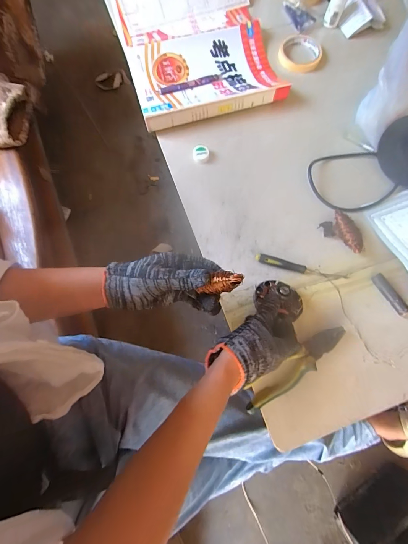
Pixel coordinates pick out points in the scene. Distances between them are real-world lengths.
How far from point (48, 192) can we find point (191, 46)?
60.2 cm

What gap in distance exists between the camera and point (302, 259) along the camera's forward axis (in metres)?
0.483

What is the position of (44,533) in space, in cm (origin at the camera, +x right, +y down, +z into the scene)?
(-13.8, 22.7, 23.9)

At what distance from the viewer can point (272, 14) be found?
643mm

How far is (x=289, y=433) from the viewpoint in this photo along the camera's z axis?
0.414 metres

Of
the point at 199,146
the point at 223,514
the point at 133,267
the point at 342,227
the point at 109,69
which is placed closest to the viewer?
the point at 133,267

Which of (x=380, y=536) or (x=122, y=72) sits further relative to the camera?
(x=122, y=72)

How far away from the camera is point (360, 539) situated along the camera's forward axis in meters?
0.629

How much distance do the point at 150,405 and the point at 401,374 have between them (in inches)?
15.65

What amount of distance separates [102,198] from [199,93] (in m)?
0.563

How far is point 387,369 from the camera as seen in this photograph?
43.2 centimetres

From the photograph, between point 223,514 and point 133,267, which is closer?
point 133,267

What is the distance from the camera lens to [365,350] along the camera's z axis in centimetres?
44.3

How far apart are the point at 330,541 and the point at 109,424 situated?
773mm

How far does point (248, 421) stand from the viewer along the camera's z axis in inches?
19.23

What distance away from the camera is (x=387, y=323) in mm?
451

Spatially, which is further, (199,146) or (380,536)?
(380,536)

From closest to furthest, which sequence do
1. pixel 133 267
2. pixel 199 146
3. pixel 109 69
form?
1. pixel 133 267
2. pixel 199 146
3. pixel 109 69

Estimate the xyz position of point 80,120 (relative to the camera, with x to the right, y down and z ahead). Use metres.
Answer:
(-0.486, -0.595, 1.079)

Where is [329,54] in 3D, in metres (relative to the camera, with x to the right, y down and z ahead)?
(0.279, -0.487, 0.615)

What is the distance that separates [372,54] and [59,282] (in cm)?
75.5

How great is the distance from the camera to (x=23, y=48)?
0.794 meters

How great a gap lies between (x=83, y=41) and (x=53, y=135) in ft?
1.476
